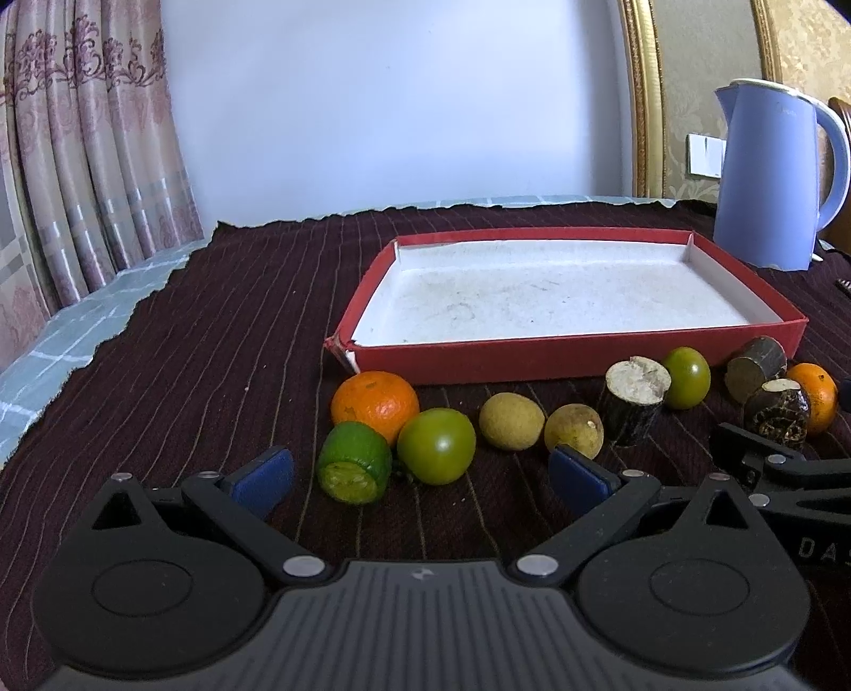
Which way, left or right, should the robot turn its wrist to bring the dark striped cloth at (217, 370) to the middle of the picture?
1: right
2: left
2
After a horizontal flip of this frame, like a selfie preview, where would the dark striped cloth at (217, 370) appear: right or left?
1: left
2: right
2
